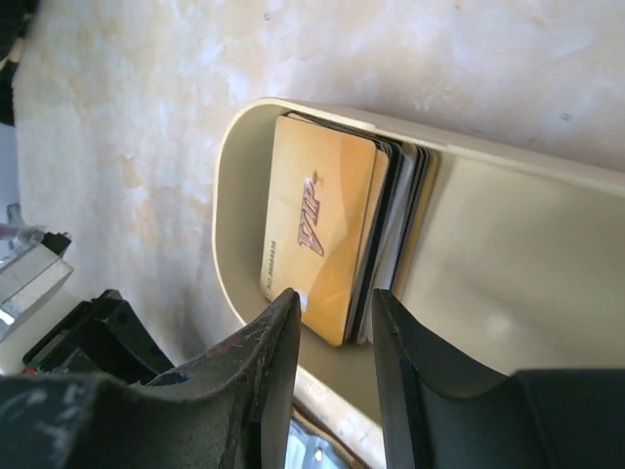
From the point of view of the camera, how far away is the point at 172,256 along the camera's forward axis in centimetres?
33.1

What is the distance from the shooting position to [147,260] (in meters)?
0.36

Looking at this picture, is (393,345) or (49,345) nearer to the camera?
(393,345)

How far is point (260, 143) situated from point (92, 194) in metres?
0.31

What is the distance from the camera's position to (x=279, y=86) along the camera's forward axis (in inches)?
8.50

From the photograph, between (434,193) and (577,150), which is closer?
(577,150)

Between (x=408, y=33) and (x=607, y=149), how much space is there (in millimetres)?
84

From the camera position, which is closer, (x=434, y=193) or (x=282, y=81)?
(x=434, y=193)

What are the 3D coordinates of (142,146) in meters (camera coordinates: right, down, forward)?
(-0.130, -0.068, 0.336)

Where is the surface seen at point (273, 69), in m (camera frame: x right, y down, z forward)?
(-0.019, -0.084, 0.217)

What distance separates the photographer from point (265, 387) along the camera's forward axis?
0.269ft

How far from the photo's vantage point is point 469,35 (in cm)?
14.3

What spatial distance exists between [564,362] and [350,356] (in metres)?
0.08

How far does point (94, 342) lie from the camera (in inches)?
10.90

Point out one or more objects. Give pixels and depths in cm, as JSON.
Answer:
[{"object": "shallow tan oval tray", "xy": [569, 274], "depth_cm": 13.1}]

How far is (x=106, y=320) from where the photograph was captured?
0.27 m

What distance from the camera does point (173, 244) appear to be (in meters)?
0.33

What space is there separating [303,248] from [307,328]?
3.5 centimetres
